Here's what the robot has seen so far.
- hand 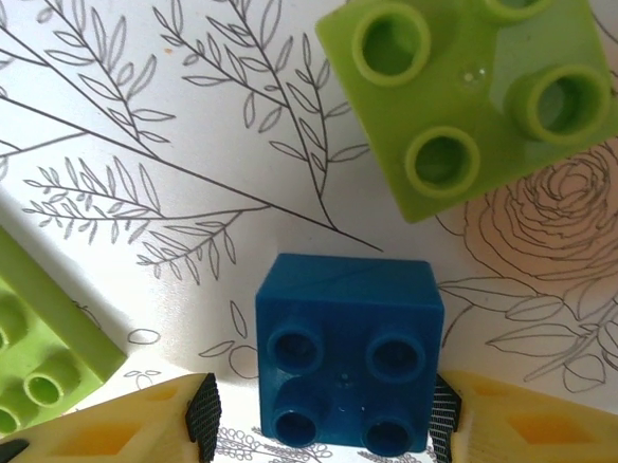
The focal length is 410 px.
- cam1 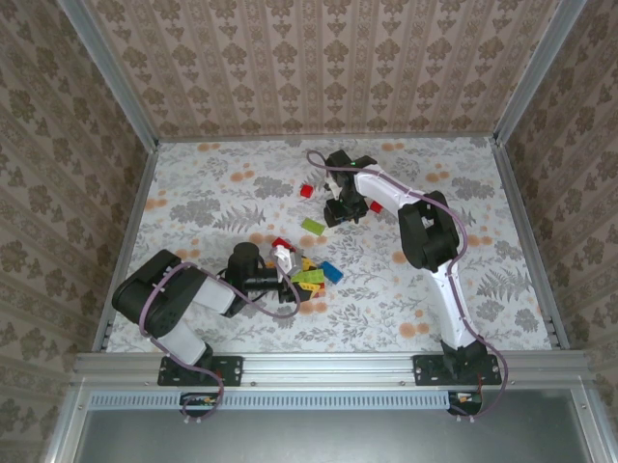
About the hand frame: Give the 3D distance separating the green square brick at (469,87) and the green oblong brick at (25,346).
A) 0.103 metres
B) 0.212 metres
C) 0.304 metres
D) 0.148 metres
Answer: A
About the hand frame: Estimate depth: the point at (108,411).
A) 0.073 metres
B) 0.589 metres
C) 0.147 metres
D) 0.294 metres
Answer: A
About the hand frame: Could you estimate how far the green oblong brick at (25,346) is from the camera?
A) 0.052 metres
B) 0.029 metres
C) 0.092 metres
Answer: C
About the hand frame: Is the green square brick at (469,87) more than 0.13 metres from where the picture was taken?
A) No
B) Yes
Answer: A
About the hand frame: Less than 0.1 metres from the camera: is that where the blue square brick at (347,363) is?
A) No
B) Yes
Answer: B
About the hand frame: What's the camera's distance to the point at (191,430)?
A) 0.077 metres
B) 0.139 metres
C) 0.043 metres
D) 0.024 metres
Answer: A
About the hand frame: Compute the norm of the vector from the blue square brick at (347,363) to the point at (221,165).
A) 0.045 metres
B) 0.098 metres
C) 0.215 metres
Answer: A
